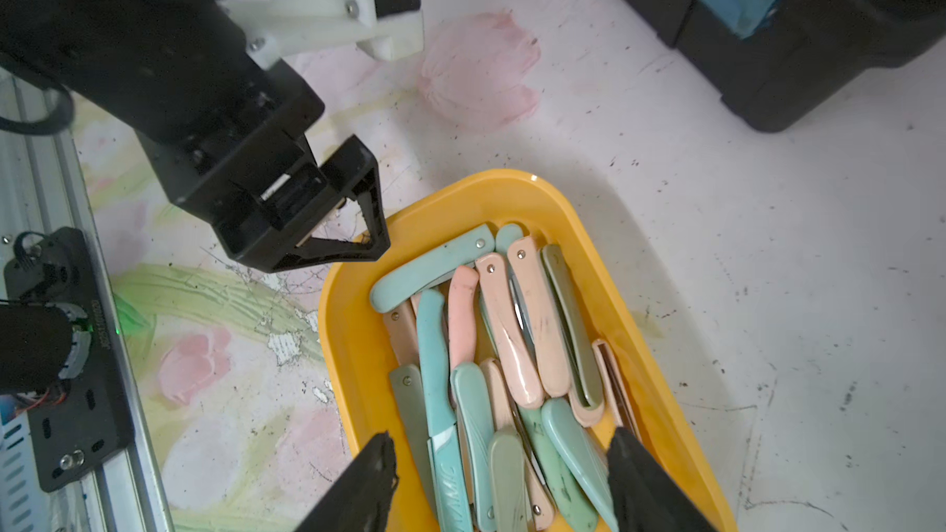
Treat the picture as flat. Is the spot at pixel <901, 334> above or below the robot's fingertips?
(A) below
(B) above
(B)
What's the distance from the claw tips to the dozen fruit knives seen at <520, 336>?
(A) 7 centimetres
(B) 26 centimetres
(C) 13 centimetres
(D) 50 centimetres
(C)
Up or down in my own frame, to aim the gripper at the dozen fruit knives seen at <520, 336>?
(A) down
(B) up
(A)
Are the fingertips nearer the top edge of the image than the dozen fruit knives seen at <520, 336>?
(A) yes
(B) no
(B)
